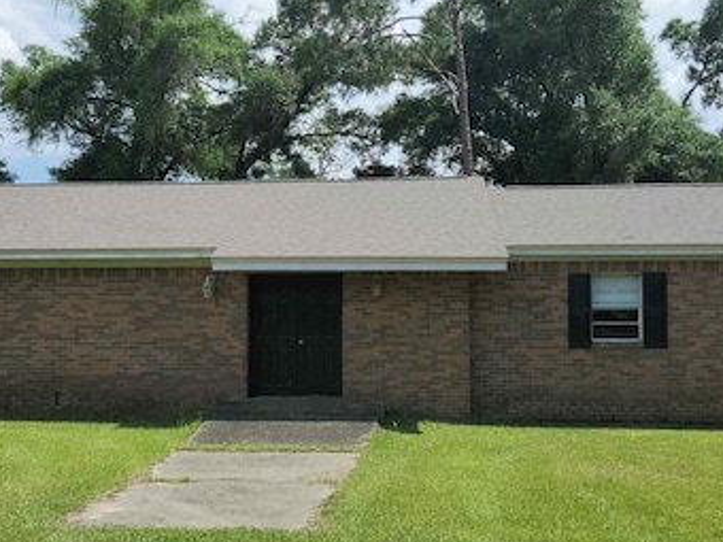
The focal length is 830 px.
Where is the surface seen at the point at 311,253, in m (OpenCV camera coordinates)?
(-0.75, -0.25, 12.41)

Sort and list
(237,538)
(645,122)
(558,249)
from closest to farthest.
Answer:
(237,538) < (558,249) < (645,122)

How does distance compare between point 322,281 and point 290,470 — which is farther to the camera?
point 322,281

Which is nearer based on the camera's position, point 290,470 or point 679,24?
point 290,470

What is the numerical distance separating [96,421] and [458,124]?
24059 mm

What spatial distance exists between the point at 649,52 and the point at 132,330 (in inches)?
1071

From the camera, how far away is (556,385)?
13065 mm

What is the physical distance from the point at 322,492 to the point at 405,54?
25714 millimetres

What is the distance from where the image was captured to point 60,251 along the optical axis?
504 inches

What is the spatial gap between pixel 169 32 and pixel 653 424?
24.4 metres

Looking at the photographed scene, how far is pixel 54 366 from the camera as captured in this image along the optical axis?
1302 cm

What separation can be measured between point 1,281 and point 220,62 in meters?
22.2

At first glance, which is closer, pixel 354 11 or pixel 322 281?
pixel 322 281

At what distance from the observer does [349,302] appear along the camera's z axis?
12.9 metres

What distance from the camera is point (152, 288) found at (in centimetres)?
1298

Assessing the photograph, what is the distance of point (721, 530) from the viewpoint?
681 cm

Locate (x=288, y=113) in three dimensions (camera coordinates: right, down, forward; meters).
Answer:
(-2.97, -6.33, 33.60)

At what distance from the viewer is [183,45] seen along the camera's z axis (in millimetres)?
31061

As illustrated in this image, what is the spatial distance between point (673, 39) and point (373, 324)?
35277 mm

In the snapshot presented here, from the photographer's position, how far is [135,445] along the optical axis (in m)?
10.4

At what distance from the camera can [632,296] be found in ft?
43.2

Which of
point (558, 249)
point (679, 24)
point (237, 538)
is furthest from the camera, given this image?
point (679, 24)

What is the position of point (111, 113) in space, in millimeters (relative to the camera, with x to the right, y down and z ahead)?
(-10179, -6399, 33747)
